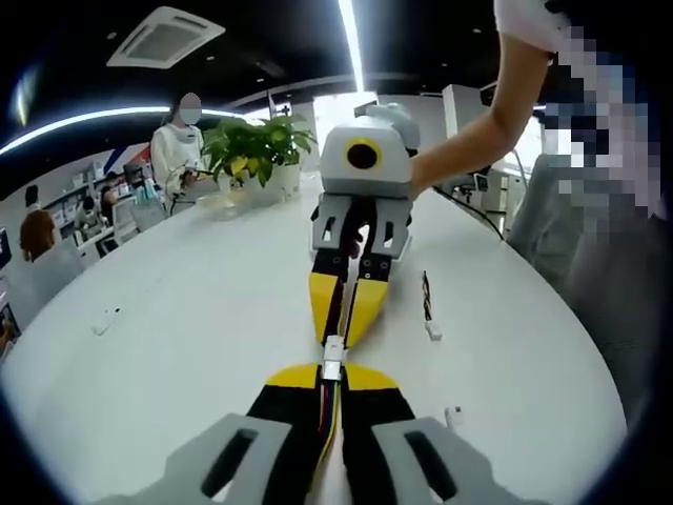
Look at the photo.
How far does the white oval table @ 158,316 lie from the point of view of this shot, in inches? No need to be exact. 8 inches
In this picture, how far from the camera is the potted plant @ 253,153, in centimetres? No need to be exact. 55 centimetres
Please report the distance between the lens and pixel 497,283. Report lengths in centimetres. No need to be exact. 20 centimetres
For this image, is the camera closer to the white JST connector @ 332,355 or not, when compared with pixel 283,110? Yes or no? yes
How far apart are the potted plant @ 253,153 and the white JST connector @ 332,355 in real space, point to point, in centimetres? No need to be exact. 60 centimetres
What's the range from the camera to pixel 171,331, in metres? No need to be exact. 0.18 metres
